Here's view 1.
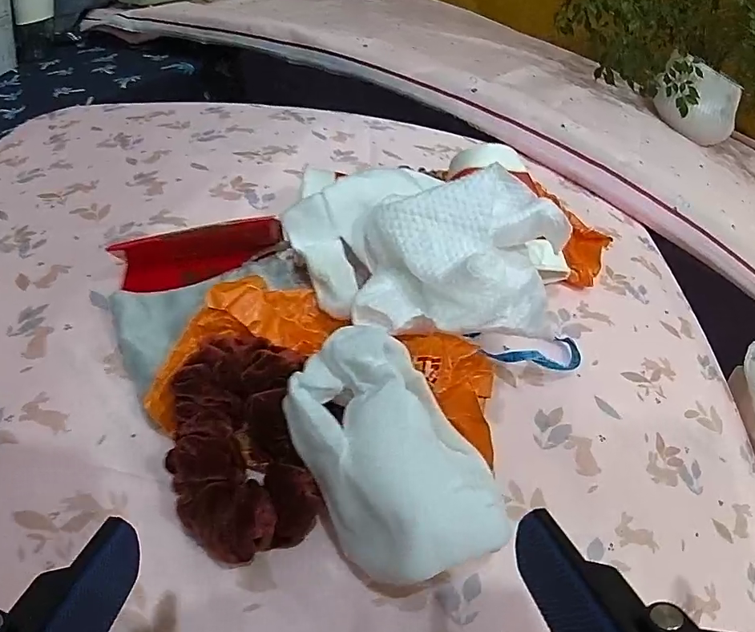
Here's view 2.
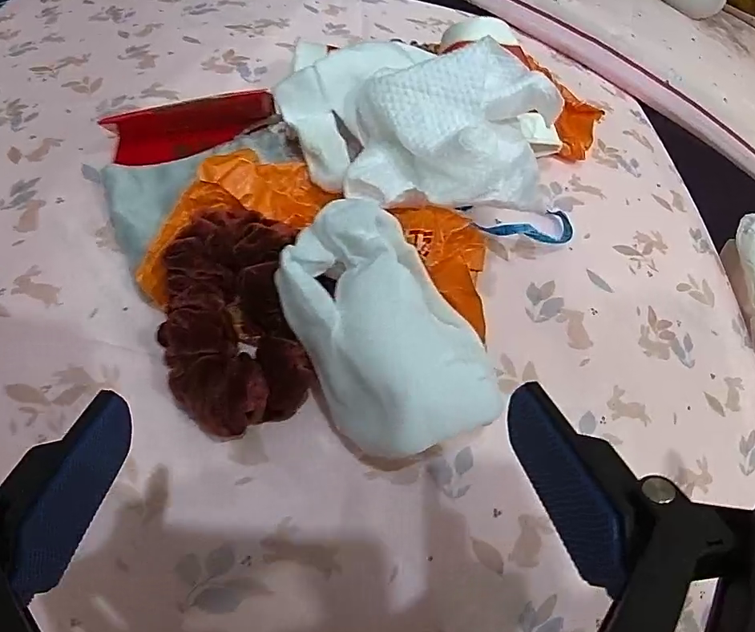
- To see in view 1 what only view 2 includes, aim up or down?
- Down.
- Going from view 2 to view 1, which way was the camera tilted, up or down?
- Up.
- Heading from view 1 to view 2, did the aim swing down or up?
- Down.
